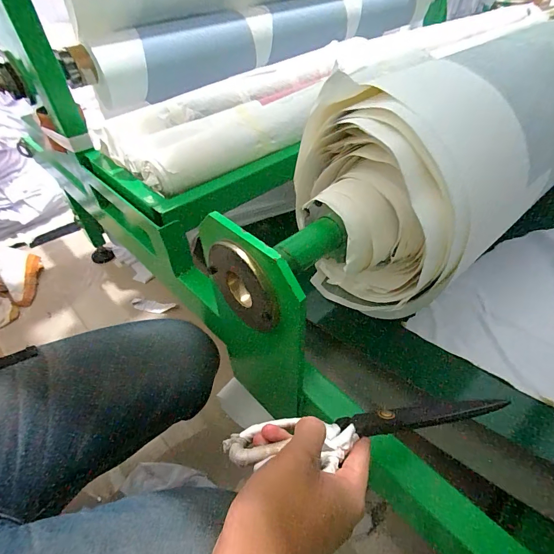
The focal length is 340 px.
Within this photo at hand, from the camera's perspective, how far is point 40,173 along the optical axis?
50.98 inches

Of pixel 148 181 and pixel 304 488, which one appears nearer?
pixel 304 488

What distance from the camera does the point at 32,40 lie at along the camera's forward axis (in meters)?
0.600

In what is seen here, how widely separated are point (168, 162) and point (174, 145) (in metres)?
0.041

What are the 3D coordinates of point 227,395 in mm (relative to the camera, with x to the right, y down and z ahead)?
(-114, 277, 771)

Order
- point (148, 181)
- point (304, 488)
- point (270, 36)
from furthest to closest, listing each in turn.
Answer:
point (270, 36), point (148, 181), point (304, 488)

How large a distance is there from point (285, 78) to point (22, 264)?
99.9 centimetres

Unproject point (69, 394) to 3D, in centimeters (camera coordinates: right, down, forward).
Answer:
(-26.5, 15.2, 42.7)

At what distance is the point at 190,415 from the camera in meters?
0.543

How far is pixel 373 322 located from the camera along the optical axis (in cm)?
55.6

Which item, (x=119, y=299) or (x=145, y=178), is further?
(x=119, y=299)

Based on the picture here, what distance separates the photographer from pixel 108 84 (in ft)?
3.111

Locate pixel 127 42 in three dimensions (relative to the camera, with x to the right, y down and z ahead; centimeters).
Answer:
(-38.3, -59.7, 93.2)

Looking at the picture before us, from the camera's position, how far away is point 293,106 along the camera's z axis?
0.679 metres

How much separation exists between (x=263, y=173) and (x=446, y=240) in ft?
1.098

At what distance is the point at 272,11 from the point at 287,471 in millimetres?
1374

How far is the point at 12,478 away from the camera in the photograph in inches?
13.29

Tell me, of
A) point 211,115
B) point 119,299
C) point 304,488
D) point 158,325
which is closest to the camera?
point 304,488

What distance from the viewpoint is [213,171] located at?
58.2 cm

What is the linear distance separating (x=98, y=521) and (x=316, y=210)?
1.249 feet

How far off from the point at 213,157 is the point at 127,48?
0.603 meters

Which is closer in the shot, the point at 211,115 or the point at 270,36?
the point at 211,115

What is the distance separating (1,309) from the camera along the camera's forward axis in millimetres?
1007
